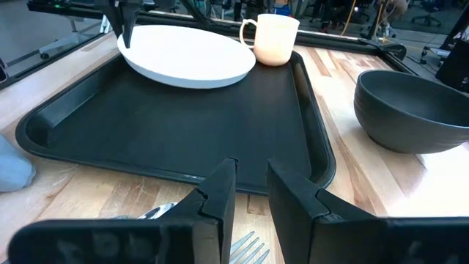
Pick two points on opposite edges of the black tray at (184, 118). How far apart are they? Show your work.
True span ≈ 36.6 cm
Edge pixels: (15, 131), (322, 122)
Span in the image = √((322 - 15)² + (131 - 122)²) = 307 px
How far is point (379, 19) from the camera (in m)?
4.012
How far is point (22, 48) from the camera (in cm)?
240.1
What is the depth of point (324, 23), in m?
4.337
